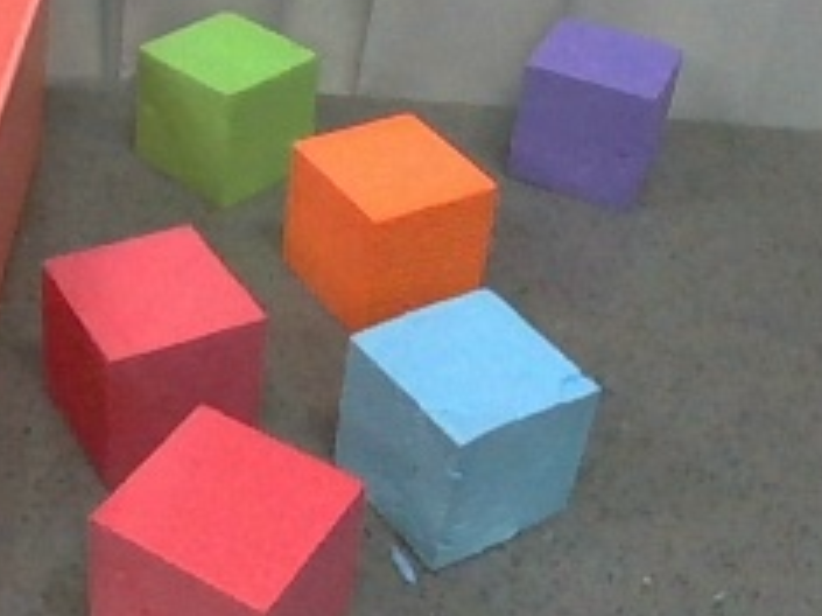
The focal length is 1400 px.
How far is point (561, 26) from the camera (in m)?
0.670
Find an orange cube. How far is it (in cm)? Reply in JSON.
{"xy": [390, 211], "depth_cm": 53.4}
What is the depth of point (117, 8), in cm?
72.4
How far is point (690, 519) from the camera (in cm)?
49.1
